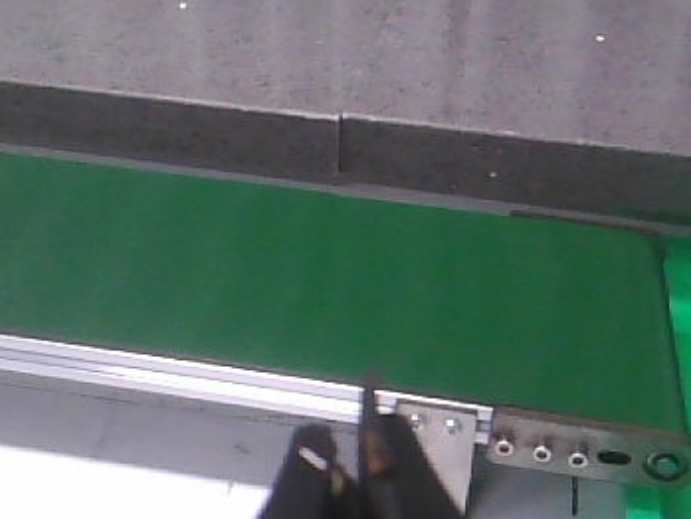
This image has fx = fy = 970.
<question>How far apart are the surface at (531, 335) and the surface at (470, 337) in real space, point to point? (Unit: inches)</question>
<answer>Somewhere around 1.1 inches.</answer>
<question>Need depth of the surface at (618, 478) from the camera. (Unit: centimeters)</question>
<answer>The depth is 39.3 centimeters.</answer>
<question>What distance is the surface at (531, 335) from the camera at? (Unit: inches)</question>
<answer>That's 17.0 inches.</answer>
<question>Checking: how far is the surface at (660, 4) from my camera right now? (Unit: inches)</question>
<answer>Estimated at 28.7 inches.</answer>
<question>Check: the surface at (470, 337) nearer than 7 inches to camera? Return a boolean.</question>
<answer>False</answer>
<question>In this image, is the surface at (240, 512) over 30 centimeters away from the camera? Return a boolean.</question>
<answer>True</answer>
